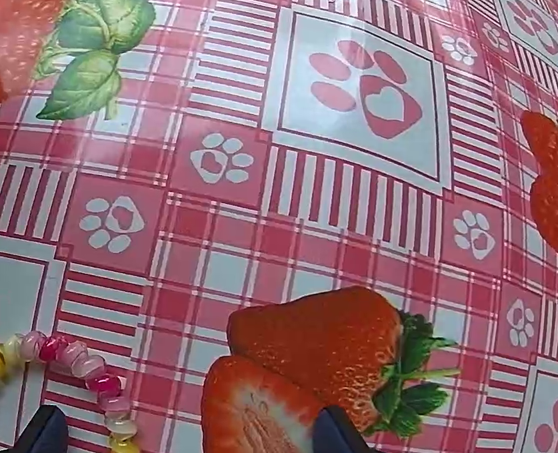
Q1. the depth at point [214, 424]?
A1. It's 109 mm away.

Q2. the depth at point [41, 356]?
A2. It's 99 mm away.

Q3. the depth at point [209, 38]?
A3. It's 146 mm away.

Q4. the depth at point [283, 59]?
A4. It's 150 mm away.

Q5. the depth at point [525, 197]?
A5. It's 162 mm away.

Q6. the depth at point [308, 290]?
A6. It's 126 mm away.

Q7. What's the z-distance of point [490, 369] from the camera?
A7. Roughly 135 mm from the viewpoint.

